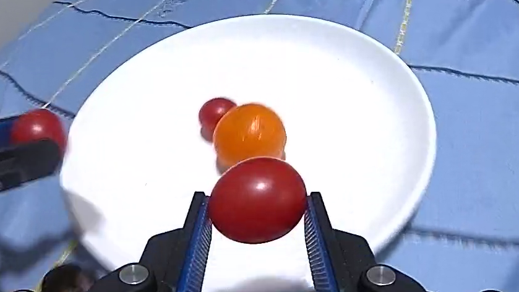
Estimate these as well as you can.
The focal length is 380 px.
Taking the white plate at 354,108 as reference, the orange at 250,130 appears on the left side in the photo.
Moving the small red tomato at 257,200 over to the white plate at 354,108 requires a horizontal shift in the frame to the right.
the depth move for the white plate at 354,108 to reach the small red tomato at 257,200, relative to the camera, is closer
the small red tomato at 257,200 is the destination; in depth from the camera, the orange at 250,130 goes closer
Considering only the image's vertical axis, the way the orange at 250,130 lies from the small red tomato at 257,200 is up.
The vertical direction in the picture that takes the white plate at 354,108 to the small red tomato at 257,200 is down.
